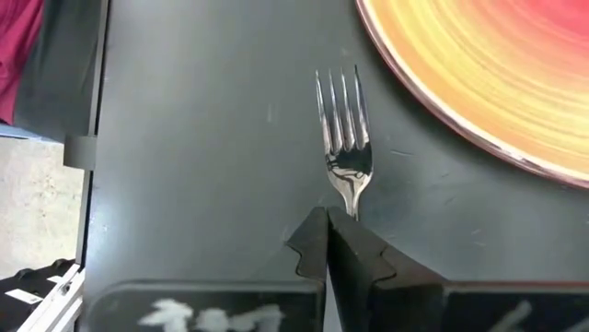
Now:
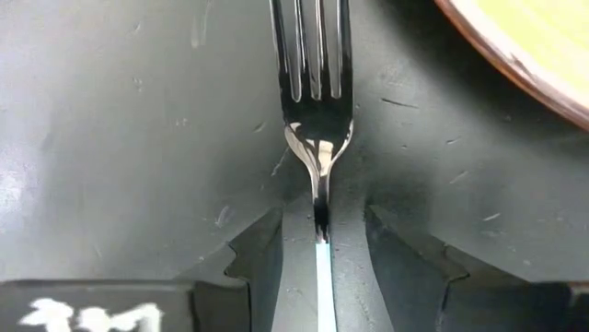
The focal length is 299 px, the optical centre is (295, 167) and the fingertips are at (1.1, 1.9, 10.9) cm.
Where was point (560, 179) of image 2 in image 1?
[526, 202]
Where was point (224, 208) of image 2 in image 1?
[286, 226]
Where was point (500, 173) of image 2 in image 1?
[480, 199]
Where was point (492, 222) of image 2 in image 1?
[478, 233]
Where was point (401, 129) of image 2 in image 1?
[406, 169]
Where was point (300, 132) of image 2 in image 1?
[338, 171]
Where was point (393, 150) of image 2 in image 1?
[402, 184]
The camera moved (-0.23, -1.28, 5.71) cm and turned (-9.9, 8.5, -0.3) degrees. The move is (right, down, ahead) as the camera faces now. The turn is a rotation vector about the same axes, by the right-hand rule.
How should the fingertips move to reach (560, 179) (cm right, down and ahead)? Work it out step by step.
In image 1: (526, 202)
Lens distortion: small
Without the rotation = (526, 202) rotated by (9.9, -8.5, 0.3) degrees = (461, 150)
Disparity in x = 461 − 560 = -99 px
Pixels from centre = 461 − 295 = 166 px
Depth = (focal length × move right − pixels from centre × move ahead) ÷ disparity = (299 × (-0.23) − 166 × 5.71) ÷ (-99) = (-68.77 − 947.86) ÷ (-99) = -1016.63 ÷ (-99) = 10.3 cm
Right of the camera = (x − centre x) × depth ÷ focal length = (560 − 295) × 10.3 ÷ 299 = 9.1 cm
Down from the camera = (y − centre y) × depth ÷ focal length = (179 − 167) × 10.3 ÷ 299 = 0.4 cm
Offset = (right, down, depth) − fingertips = (9.1, 0.4, 10.3) − (1.1, 1.9, 10.9) = (8.0, -1.5, -0.6) cm
Would closing now pinch that exact spot? no
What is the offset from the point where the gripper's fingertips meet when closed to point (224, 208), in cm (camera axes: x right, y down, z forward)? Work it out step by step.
In image 1: (286, 226)
Lens distortion: small
Without the rotation = (286, 226) rotated by (9.9, -8.5, 0.3) degrees = (241, 174)
Disparity in y = 174 − 208 = -34 px
Pixels from centre = 174 − 167 = 7 px
Depth = (focal length × move down − pixels from centre × move ahead) ÷ disparity = (299 × (-1.28) − 7 × 5.71) ÷ (-34) = (-382.72 − 39.97) ÷ (-34) = -422.69 ÷ (-34) = 12.4 cm
Right of the camera = (x − centre x) × depth ÷ focal length = (224 − 295) × 12.4 ÷ 299 = -2.9 cm
Down from the camera = (y − centre y) × depth ÷ focal length = (208 − 167) × 12.4 ÷ 299 = 1.7 cm
Offset = (right, down, depth) − fingertips = (-2.9, 1.7, 12.4) − (1.1, 1.9, 10.9) = (-4.0, -0.2, 1.5) cm
Would closing now pinch that exact spot? maybe
